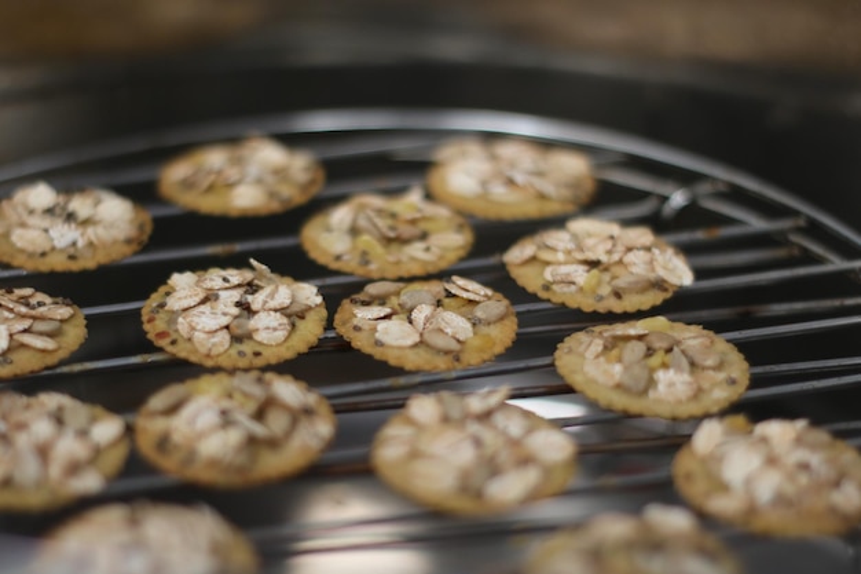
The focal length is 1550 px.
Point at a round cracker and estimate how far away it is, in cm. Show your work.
Pixel: (466, 500)
Endpoints: (370, 459), (574, 467)
Size in the image = sqrt((574 - 370)^2 + (467 - 459)^2) = 204 px
Real size: about 4.7 cm
Distance = focal length * real size / size in the image = 1550 * 4.7 / 204 = 35.7 cm
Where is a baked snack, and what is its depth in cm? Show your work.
Pixel: (472, 453)
Endpoints: (373, 448), (574, 459)
Size in the image = sqrt((574 - 373)^2 + (459 - 448)^2) = 201 px
Real size: about 4.7 cm
Distance = focal length * real size / size in the image = 1550 * 4.7 / 201 = 36.2 cm
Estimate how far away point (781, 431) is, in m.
0.367
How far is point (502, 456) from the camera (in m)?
0.359
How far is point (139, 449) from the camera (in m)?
0.364
